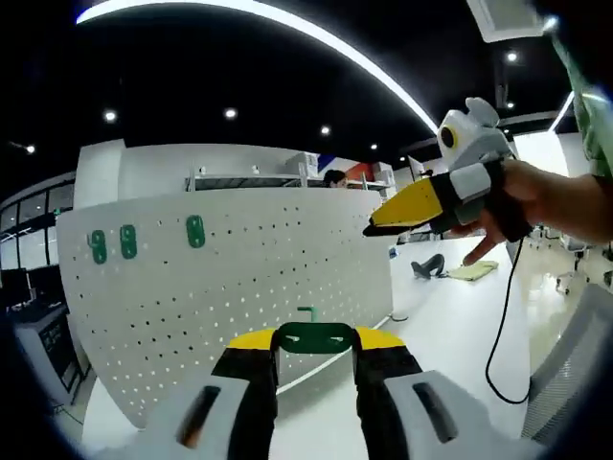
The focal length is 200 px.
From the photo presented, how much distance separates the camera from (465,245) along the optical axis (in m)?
1.17

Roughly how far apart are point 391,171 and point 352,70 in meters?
3.36

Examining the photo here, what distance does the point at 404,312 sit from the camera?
1.786 ft

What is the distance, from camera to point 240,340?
86 mm

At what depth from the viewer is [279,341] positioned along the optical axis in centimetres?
10.1

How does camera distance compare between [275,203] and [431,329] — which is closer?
[275,203]

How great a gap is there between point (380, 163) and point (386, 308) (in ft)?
16.89

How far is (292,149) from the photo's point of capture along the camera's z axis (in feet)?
11.28

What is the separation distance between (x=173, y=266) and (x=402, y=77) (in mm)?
3337

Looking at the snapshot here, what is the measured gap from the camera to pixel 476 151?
0.445 ft

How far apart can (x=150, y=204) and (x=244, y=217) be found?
147mm

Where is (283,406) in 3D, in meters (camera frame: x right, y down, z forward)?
(-0.051, 0.301, 0.256)

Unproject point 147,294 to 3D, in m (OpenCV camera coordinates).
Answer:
(-0.220, 0.080, 0.196)

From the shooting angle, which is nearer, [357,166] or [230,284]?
[230,284]

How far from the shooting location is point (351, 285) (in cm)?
44.4

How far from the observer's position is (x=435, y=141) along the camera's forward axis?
401.4cm

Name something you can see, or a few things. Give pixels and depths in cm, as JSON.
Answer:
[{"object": "white pegboard", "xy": [220, 278], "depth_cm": 26.9}, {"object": "desk", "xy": [450, 335], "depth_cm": 34.7}]

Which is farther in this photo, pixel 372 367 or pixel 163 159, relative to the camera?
pixel 163 159
